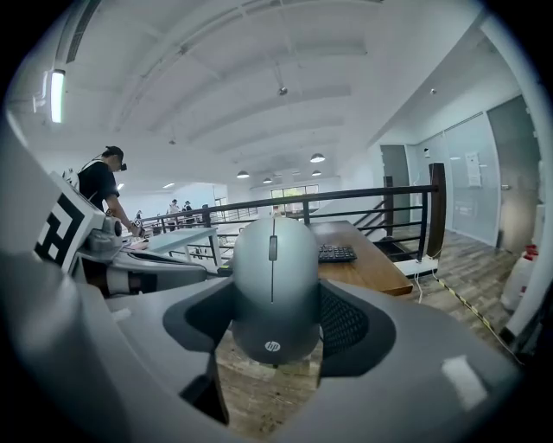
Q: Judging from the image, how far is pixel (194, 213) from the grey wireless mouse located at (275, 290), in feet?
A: Approximately 7.4 ft
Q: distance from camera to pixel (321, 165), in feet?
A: Approximately 21.7 ft
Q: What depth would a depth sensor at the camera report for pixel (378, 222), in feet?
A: Approximately 7.9 ft
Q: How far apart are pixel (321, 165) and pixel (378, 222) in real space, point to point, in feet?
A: Approximately 16.9 ft
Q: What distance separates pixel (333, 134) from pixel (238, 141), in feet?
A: Approximately 12.5 ft
